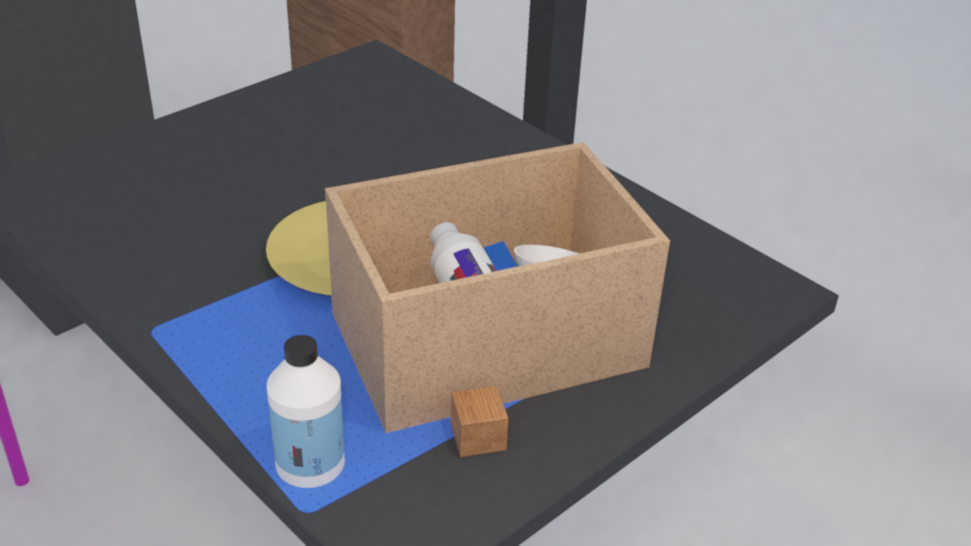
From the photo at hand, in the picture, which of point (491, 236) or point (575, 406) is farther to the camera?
point (491, 236)

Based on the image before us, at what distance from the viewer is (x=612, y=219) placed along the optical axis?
4.061 ft

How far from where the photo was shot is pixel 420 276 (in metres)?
1.304

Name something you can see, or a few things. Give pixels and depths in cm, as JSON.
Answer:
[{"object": "bottle", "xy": [306, 415], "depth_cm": 103.7}]

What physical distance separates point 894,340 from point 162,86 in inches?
87.27

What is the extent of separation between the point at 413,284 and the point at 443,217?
0.305ft

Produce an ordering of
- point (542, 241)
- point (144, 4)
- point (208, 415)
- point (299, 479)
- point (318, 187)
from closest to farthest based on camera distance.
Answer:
point (299, 479) < point (208, 415) < point (542, 241) < point (318, 187) < point (144, 4)

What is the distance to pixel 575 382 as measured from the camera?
1217 millimetres

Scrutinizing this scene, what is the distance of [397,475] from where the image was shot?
1111 mm

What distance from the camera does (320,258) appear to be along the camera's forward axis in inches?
54.15

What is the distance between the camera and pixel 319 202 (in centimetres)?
144.8

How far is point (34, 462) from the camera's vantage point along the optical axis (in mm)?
2254

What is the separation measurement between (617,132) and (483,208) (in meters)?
2.132

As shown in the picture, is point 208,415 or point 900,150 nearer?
point 208,415

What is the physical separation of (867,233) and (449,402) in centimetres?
210.5

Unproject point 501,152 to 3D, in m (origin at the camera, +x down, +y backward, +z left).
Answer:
(-0.167, -1.591, -0.022)

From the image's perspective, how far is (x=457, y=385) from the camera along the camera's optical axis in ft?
3.782

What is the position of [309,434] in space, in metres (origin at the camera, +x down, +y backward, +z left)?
(0.149, -1.052, 0.161)
